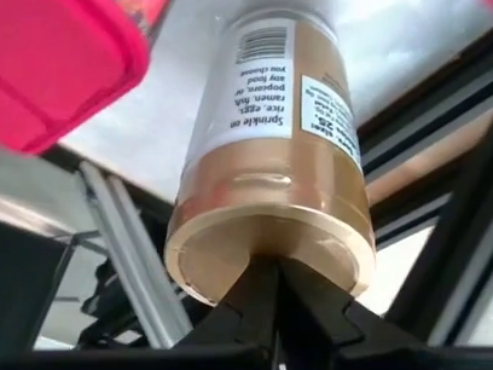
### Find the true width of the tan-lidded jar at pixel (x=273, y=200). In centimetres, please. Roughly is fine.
5

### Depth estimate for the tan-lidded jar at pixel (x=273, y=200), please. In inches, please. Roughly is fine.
3

